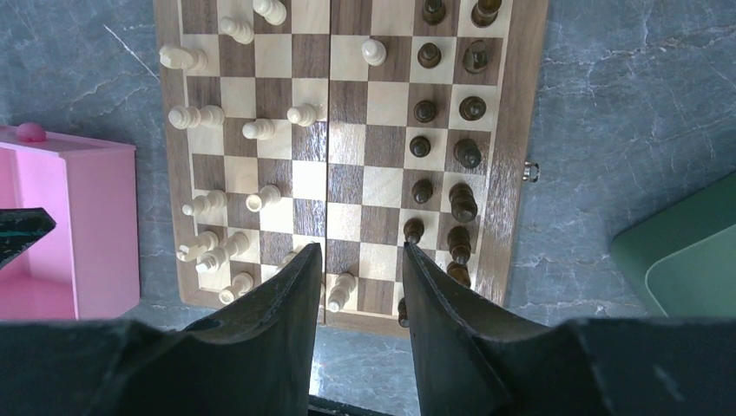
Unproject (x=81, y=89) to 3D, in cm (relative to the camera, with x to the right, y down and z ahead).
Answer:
(-26.6, -11.1, 34.5)

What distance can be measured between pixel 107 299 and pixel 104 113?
0.17 metres

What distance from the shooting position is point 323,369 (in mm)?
369

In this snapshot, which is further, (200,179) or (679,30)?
(200,179)

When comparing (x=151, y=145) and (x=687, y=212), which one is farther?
(x=151, y=145)

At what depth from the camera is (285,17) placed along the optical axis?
0.27 meters

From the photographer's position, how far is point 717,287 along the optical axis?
0.28m

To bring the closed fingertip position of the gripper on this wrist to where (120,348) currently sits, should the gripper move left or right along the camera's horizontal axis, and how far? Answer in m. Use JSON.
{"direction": "left", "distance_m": 0.020}

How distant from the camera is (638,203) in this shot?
0.28 meters

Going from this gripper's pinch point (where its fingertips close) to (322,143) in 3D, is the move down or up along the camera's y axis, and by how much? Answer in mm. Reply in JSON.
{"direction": "up", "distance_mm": 68}

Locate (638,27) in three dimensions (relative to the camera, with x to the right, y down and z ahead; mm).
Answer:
(184, -123, 251)

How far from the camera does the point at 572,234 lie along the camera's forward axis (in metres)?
0.29

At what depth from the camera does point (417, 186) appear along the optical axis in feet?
0.90

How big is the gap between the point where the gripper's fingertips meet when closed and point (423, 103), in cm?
14.7

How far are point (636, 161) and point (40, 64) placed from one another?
1.699 ft

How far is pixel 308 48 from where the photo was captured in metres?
0.27

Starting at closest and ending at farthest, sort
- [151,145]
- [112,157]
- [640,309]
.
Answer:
1. [640,309]
2. [112,157]
3. [151,145]

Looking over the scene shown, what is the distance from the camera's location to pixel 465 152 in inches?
9.53

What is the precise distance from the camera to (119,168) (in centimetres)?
33.3

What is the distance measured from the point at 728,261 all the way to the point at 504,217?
16.6 centimetres

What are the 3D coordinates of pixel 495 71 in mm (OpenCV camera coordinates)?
(87, -93, 252)

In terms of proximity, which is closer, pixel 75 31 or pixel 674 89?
pixel 674 89

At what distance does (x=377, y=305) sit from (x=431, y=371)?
0.23 meters

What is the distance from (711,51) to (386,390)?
0.37 meters

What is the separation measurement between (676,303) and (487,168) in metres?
0.18

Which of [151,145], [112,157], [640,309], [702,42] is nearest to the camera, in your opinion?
[702,42]

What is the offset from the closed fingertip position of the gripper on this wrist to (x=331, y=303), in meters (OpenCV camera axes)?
(-0.023, 0.051, 0.121)
